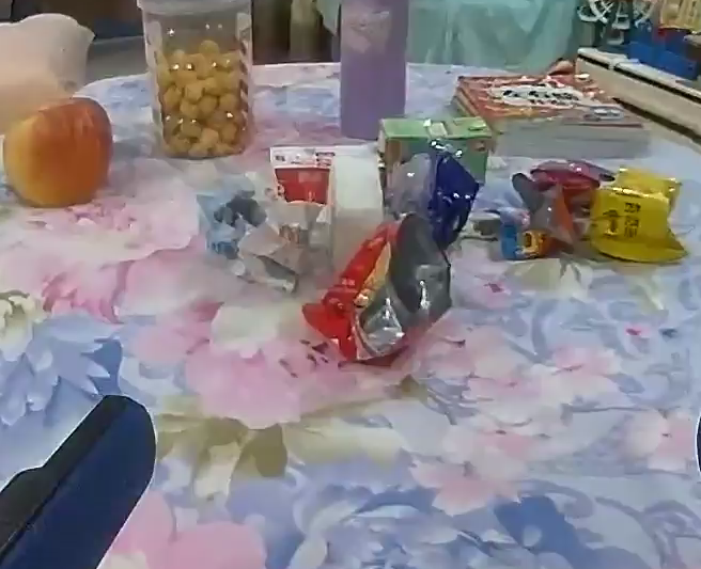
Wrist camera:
1. Is point column 354, row 180 more in the foreground than point column 516, row 410?
no
2. quick q: point column 232, row 82 farther from cam than point column 389, row 207?
yes
3. If you stretched a string from point column 516, row 410 straight to point column 232, row 82, how long would it be? Roughly is fine.
384 millimeters
4. Please report the distance between the lens and point column 94, row 542. Roughly is fine.
93 millimeters
5. Estimate the distance between the camera and point column 480, row 401. Roughly is fine.
294 millimeters
